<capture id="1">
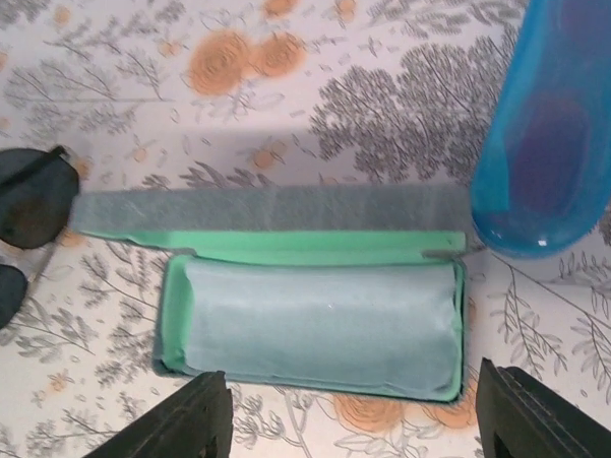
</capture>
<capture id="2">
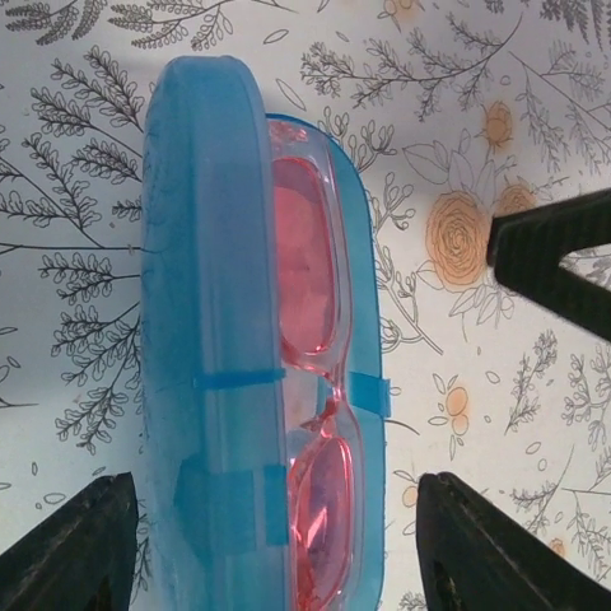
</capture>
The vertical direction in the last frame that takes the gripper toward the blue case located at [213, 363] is up.
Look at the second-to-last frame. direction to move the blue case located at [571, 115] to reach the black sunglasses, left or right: left
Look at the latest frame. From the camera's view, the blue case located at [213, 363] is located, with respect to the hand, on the left.
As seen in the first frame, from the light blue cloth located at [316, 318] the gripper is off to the right.
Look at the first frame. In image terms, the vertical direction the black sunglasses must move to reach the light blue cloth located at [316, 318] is down.
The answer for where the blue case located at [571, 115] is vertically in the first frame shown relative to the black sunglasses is up.
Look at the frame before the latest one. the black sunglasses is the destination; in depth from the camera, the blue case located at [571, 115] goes farther
